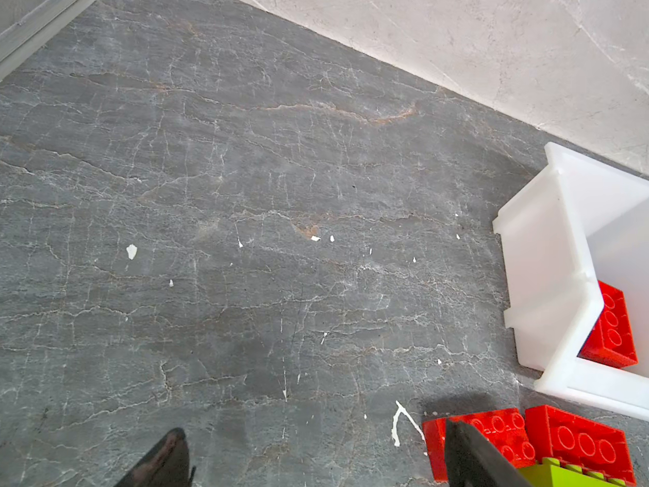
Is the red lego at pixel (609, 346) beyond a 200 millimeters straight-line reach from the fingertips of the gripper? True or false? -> True
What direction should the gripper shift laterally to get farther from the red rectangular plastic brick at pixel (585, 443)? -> Left
